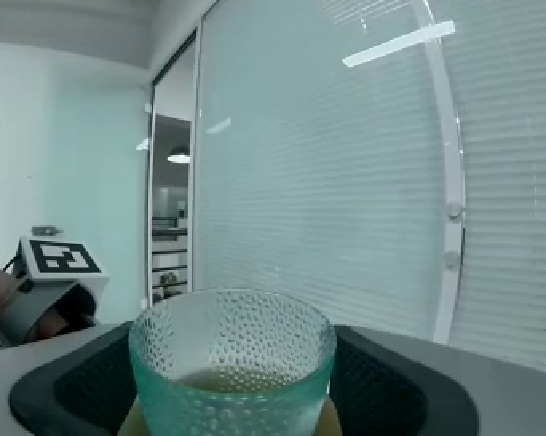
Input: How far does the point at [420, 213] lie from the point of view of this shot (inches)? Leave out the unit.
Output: 20.5
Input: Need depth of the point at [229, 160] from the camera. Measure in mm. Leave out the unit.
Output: 984
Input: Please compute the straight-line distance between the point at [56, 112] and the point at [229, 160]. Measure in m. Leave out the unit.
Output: 1.543
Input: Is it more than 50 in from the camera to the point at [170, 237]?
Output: yes
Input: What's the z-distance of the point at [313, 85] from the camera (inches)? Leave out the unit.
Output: 27.2
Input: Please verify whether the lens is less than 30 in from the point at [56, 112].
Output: no
